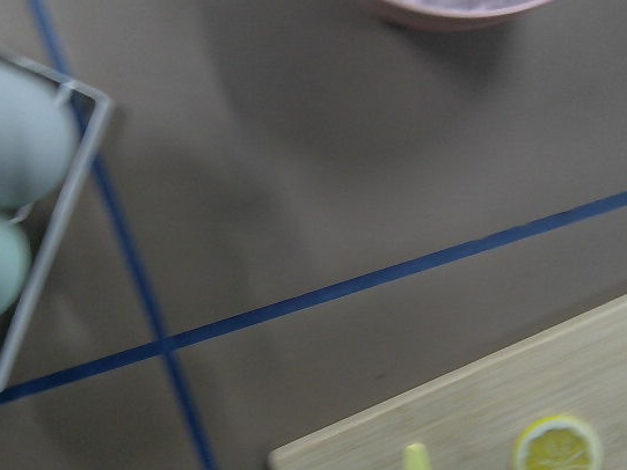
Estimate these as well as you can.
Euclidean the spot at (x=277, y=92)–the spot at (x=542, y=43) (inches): 7.3
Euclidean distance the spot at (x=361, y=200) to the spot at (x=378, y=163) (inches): 1.1
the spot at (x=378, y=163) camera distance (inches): 14.7
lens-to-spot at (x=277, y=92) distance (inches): 14.6
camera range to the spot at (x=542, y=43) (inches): 14.8
